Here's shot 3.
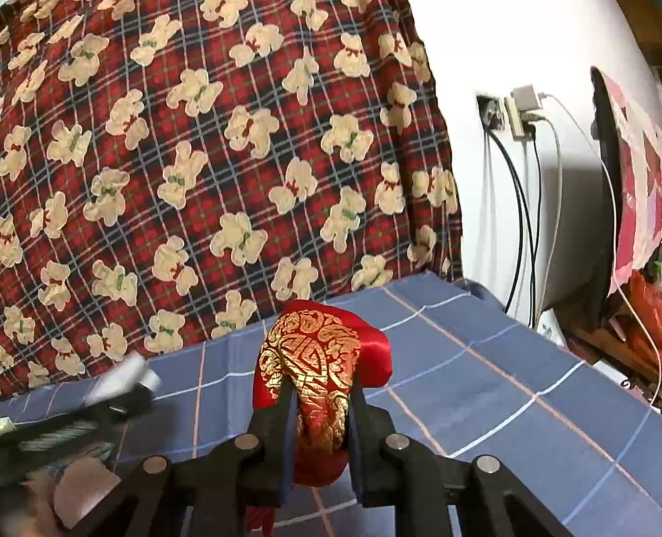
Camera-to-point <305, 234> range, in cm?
40.8 cm
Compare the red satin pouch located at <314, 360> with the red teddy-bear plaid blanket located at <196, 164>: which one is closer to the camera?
The red satin pouch
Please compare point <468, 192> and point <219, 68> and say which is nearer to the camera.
Point <219, 68>
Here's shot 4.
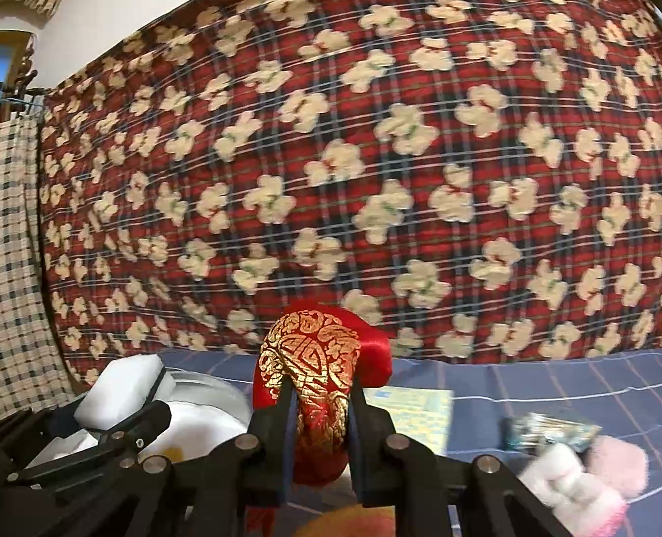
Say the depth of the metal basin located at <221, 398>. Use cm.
29.9 cm
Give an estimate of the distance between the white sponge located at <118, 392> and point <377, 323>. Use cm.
35.3 cm
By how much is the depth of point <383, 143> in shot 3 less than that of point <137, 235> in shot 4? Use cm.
7.8 cm
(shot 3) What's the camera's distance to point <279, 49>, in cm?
31.9 cm
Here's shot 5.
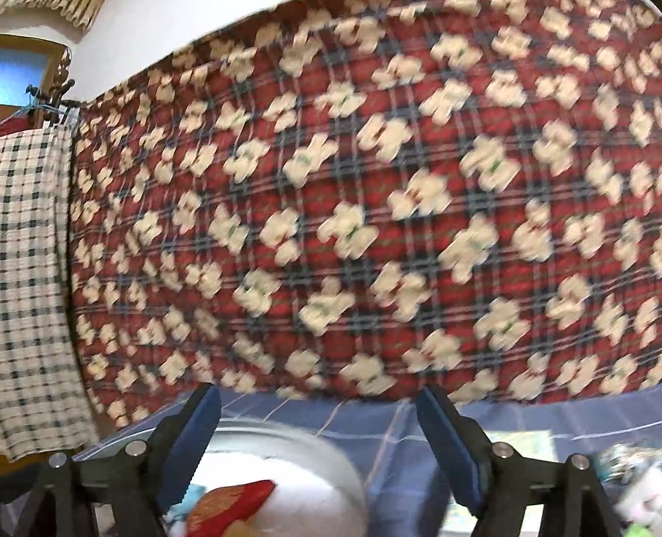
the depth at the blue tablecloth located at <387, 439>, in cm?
32.0 cm
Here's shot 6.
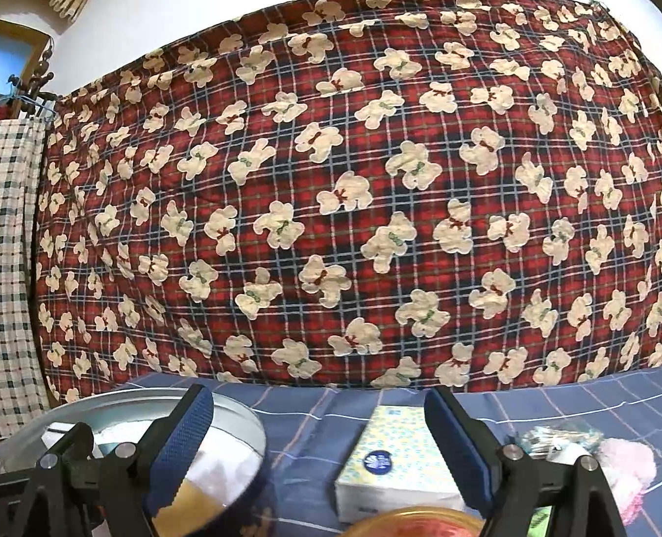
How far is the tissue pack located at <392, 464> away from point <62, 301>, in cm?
85.8 cm
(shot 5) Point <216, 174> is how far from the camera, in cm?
45.2 cm
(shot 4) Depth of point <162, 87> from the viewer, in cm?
44.2 cm
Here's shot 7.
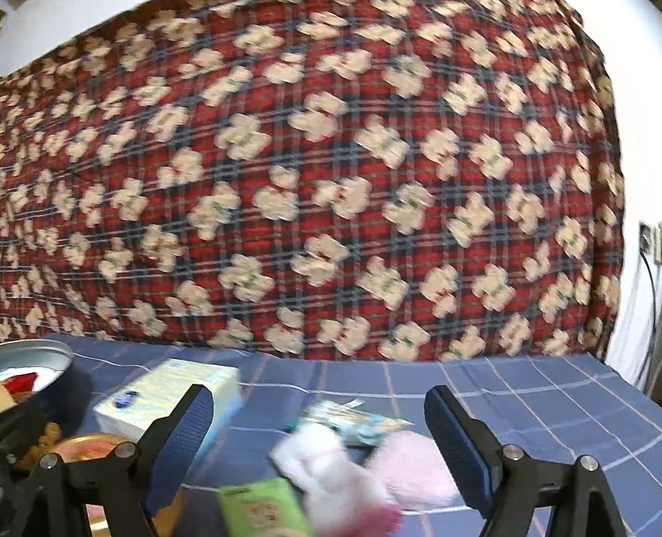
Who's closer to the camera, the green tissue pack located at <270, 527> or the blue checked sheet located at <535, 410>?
The green tissue pack
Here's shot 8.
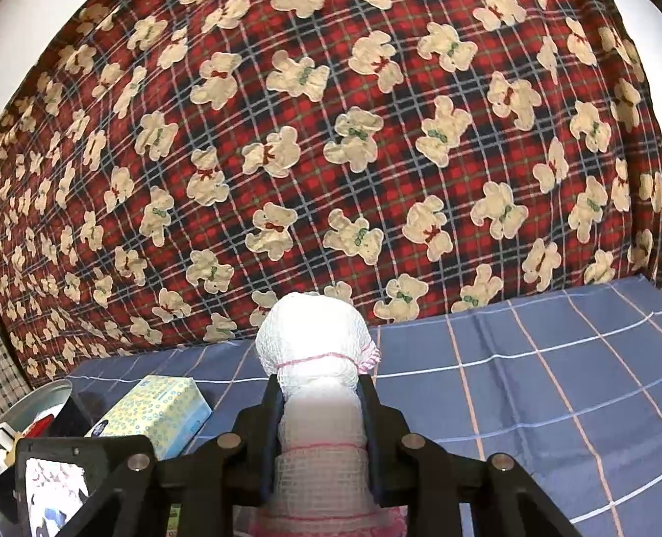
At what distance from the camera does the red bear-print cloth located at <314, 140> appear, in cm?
32.4 cm
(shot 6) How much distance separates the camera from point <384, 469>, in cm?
17.7 cm
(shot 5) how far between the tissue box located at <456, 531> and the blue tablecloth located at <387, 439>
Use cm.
20.0 cm
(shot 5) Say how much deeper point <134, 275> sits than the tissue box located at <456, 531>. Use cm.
46.9 cm
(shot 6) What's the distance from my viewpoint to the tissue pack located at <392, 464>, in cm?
18.3 cm
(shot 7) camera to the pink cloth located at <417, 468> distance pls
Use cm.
16.5 cm
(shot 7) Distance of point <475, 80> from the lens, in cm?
39.6 cm
